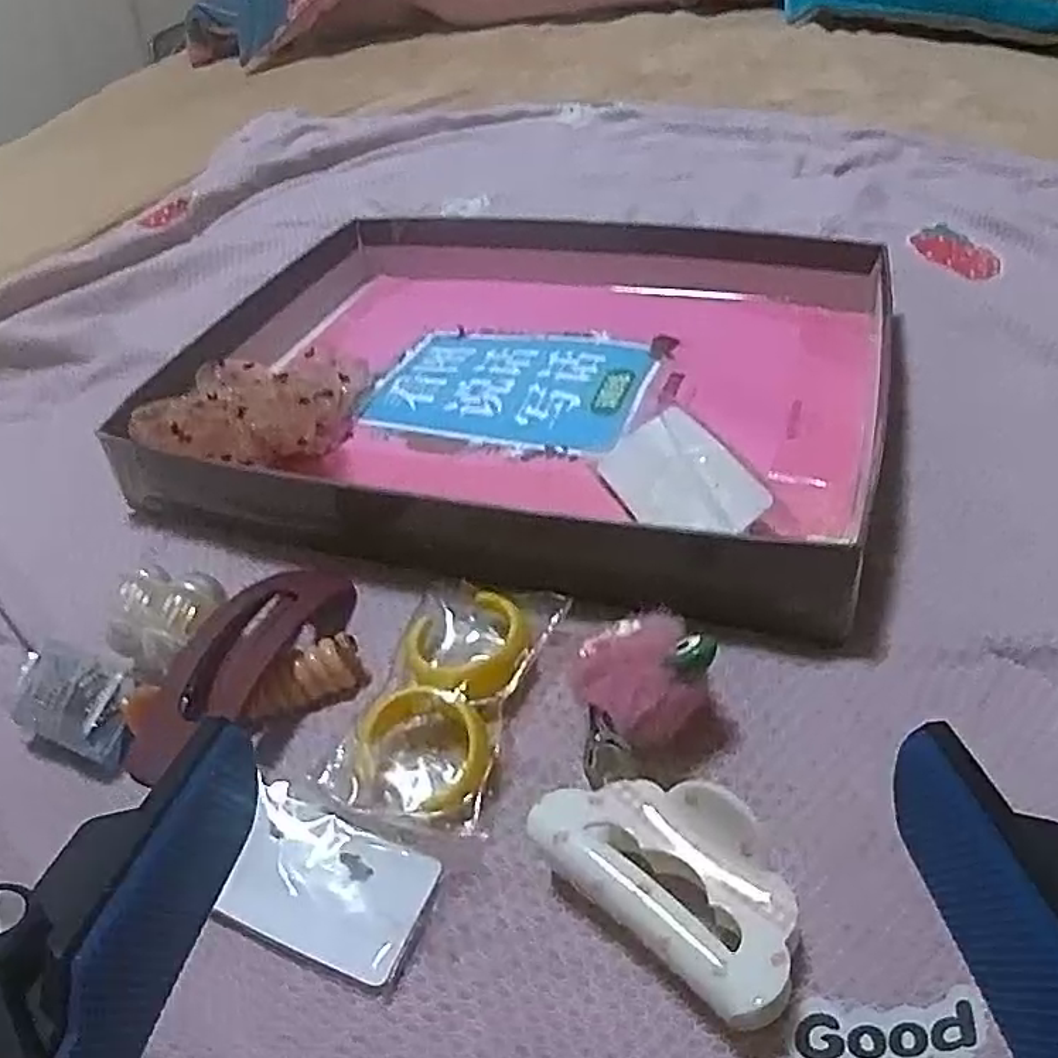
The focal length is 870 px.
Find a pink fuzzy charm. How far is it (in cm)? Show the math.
Pixel: (641, 671)
Edge pixels: (603, 631), (696, 717)
Size in pixels = √((696 - 603)² + (717 - 631)²) = 127 px
Real size ≈ 3.4 cm
Depth = focal length · real size / size in pixels = 870 · 3.4 / 127 = 23.3 cm
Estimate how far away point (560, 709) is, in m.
0.251
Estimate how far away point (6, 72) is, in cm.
198.9
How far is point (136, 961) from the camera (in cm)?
7.3
